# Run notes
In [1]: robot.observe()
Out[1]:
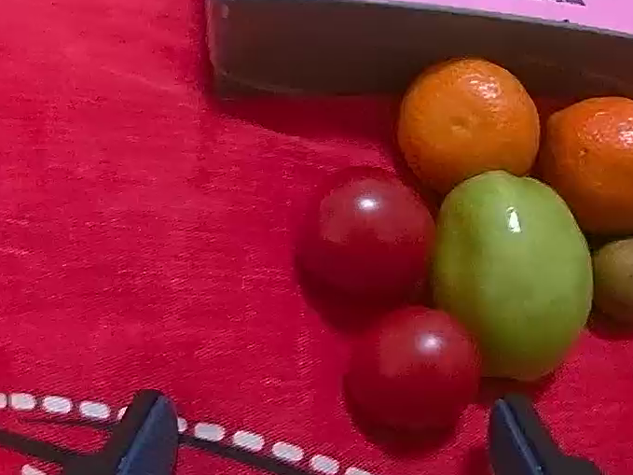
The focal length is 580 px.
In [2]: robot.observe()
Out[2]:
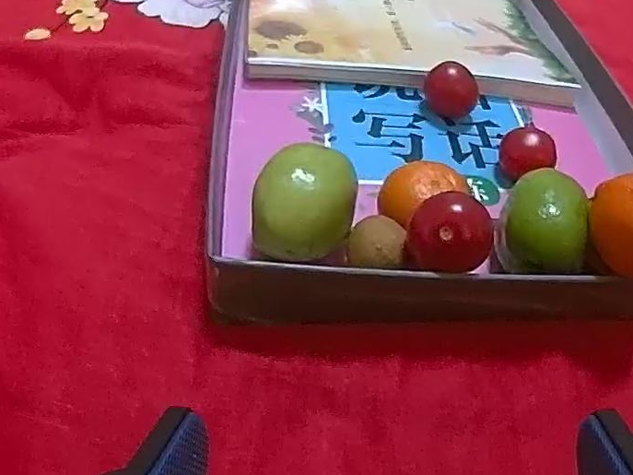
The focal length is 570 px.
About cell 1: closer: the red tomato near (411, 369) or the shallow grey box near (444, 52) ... The red tomato
